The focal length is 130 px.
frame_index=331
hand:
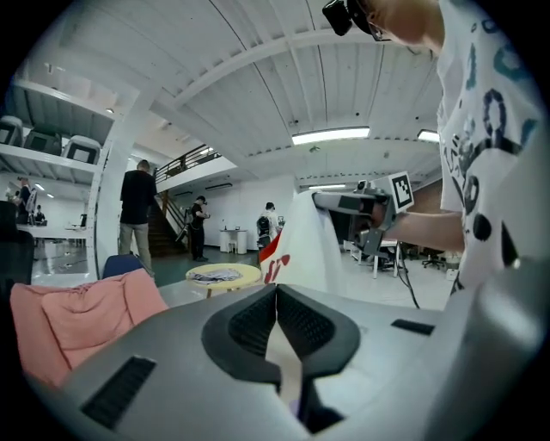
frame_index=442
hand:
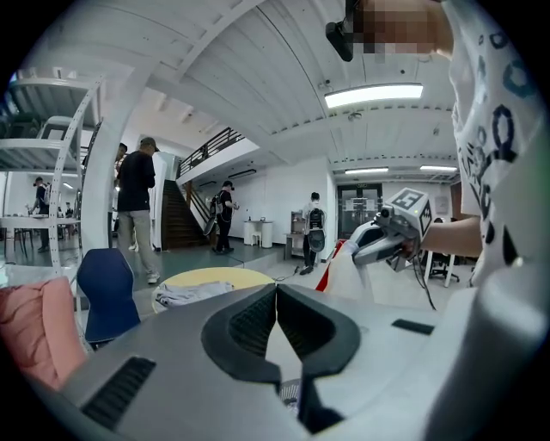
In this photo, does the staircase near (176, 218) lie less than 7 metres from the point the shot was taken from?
Yes
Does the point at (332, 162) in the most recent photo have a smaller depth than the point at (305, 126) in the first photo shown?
No
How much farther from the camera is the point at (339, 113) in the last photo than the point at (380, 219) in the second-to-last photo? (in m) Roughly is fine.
1.5 metres
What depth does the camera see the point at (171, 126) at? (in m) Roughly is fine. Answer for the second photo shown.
Around 4.4 metres
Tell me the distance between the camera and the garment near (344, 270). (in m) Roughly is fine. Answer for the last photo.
Around 0.2 metres
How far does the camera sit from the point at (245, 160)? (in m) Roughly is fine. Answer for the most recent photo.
Around 3.7 metres
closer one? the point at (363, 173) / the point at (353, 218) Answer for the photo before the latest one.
The point at (353, 218)
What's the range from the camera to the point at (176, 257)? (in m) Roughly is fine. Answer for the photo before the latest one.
Around 3.0 metres
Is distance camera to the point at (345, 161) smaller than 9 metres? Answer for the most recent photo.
Yes
